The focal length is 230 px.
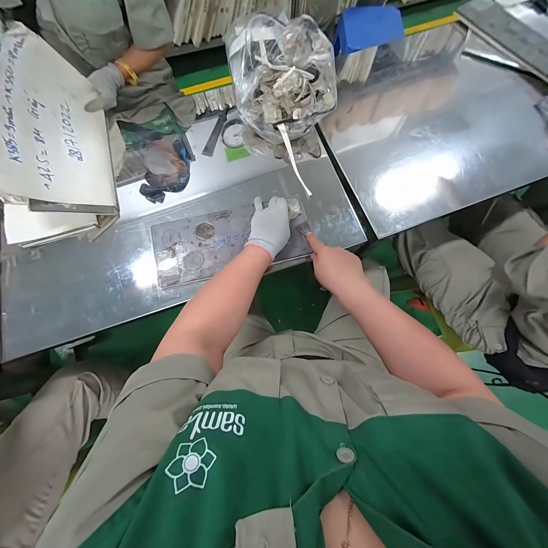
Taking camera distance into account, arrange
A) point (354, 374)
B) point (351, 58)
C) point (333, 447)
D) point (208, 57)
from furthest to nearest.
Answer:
point (351, 58)
point (208, 57)
point (354, 374)
point (333, 447)

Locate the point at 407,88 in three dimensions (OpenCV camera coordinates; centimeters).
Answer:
(36.4, -50.5, 63.9)

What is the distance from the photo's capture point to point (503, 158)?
608 mm

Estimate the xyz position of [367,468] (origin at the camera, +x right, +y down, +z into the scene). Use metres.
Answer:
(0.078, 0.163, 0.197)

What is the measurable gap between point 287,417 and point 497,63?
1.064 m

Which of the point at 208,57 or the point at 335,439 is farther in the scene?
the point at 208,57

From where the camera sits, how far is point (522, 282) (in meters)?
0.408

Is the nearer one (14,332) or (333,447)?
(333,447)

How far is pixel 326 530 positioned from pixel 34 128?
2.581 ft

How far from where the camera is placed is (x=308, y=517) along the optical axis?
0.456 feet

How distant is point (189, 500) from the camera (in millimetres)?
155

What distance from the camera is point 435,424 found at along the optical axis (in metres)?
0.216

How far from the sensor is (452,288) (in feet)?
2.104

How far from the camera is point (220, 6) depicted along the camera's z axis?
1.253 metres

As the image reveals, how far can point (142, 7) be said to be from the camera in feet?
1.808

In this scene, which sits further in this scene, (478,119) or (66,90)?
(478,119)

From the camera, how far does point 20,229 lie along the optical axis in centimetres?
52.4

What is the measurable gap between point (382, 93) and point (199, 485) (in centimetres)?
90.3

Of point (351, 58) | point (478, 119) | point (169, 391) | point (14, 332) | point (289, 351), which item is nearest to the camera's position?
point (169, 391)

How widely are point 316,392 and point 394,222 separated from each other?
450 mm

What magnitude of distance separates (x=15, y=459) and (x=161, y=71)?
109.0cm

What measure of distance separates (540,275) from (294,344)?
41.9 centimetres

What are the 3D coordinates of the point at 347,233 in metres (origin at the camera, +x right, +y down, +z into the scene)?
(0.174, -0.095, 0.554)
